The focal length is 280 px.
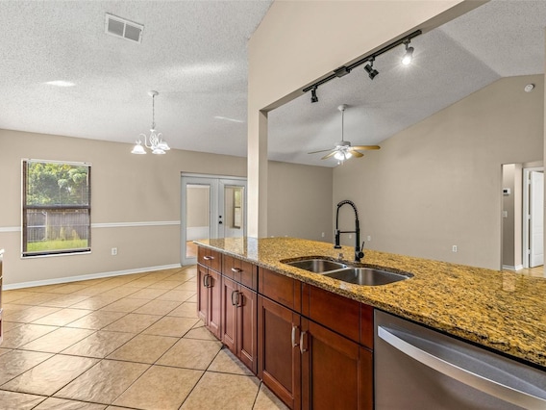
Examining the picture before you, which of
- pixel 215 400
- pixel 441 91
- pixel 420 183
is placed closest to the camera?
pixel 215 400

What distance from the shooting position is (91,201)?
478 centimetres

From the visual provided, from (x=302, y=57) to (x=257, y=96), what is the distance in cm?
76

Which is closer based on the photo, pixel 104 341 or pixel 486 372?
pixel 486 372

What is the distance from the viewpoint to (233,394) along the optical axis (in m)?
1.93

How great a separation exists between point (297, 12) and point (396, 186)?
16.1 ft

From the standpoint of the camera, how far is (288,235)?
7.40 meters

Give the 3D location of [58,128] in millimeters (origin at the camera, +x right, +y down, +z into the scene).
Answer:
(-3343, -1190, 4312)

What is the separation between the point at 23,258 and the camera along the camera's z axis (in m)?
4.29

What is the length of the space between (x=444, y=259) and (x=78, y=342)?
240 inches

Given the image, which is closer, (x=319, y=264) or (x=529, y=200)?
(x=319, y=264)

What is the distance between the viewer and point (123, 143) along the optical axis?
5076mm

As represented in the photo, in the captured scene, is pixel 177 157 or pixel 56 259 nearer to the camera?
pixel 56 259

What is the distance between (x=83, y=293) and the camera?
4.06 m

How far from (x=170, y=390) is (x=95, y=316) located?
185 centimetres

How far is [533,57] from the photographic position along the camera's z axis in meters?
3.88

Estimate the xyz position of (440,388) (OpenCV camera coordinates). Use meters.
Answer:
(0.56, 0.61, 0.94)

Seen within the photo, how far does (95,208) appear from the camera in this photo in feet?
15.8

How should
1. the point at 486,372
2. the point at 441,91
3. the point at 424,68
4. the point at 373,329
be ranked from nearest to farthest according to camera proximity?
the point at 486,372
the point at 373,329
the point at 424,68
the point at 441,91

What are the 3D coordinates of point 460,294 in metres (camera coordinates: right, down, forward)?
(0.80, 0.38, 1.20)

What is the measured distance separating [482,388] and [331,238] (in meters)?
7.52

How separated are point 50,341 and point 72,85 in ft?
9.40

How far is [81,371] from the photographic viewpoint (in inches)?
85.8
